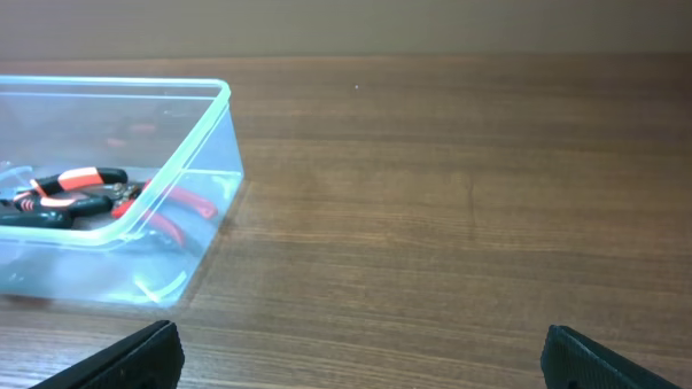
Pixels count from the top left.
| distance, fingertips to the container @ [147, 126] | 14.5 inches. |
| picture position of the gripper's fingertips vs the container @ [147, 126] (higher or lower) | Lower. |
